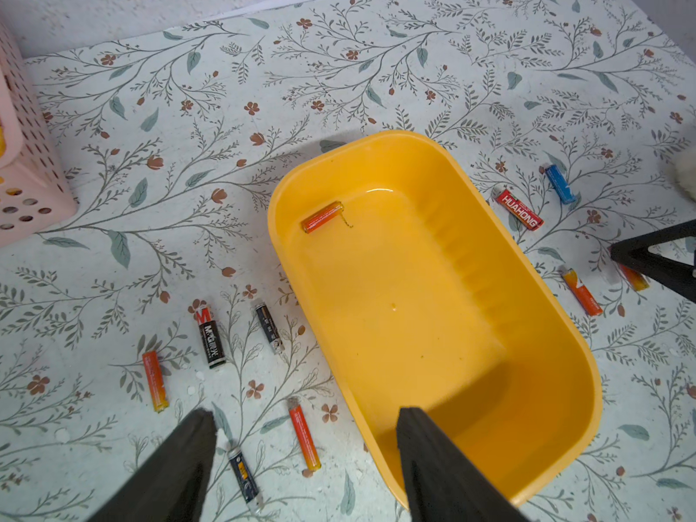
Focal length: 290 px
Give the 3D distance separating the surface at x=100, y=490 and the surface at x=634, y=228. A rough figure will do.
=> Approx. 21 inches
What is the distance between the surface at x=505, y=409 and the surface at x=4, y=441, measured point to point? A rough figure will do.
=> Approx. 15 inches
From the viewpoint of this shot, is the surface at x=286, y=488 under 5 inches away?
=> No
